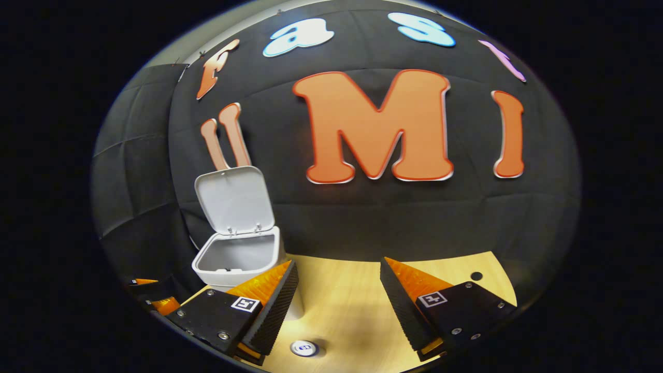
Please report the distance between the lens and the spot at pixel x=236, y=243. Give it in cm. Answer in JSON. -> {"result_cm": 41.9}
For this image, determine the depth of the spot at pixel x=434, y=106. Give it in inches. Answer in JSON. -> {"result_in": 10.4}
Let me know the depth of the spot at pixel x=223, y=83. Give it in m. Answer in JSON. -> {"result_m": 0.352}
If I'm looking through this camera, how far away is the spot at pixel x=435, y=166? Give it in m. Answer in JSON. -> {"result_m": 0.330}
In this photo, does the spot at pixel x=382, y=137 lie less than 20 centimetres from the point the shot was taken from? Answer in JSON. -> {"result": false}
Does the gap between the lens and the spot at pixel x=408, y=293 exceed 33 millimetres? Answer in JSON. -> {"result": true}
